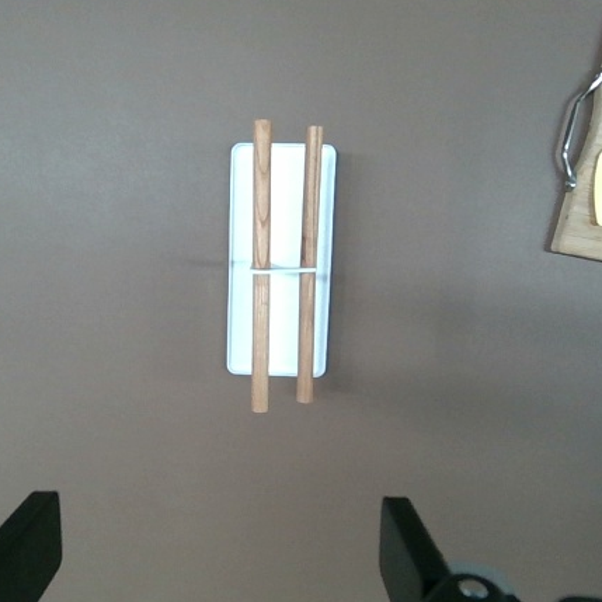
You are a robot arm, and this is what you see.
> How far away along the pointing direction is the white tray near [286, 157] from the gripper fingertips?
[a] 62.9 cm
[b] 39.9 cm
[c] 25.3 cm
b
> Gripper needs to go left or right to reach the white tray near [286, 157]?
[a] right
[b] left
a
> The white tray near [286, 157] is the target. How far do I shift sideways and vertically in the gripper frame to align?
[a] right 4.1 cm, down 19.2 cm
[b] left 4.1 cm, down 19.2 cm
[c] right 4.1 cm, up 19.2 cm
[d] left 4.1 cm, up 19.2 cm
c
